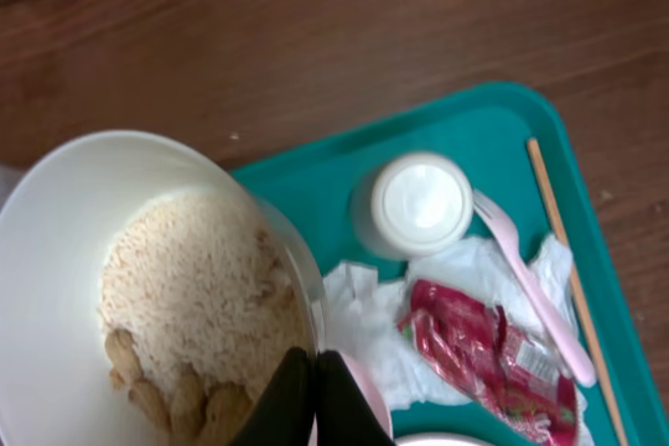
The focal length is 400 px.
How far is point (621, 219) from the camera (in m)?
0.299
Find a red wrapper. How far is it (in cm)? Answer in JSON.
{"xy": [494, 363], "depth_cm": 26.5}
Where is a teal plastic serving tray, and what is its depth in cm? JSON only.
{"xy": [476, 125], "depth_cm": 30.0}
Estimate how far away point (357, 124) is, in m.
0.310
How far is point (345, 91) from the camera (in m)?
0.310
